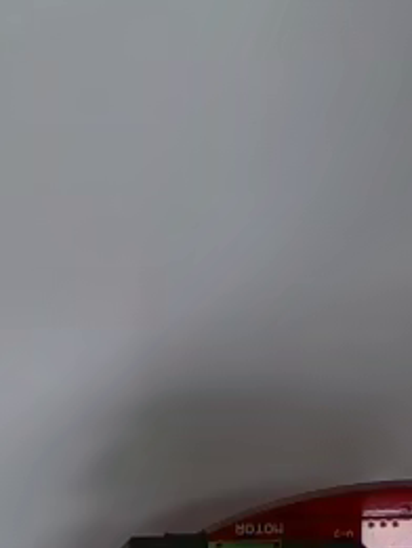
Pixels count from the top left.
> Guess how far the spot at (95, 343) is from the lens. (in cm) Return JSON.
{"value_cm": 11}
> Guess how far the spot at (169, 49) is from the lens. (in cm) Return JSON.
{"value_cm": 10}
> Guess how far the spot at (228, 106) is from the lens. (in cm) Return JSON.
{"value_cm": 10}
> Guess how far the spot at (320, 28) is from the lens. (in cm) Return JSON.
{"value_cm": 10}
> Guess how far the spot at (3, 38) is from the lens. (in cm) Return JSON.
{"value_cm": 10}
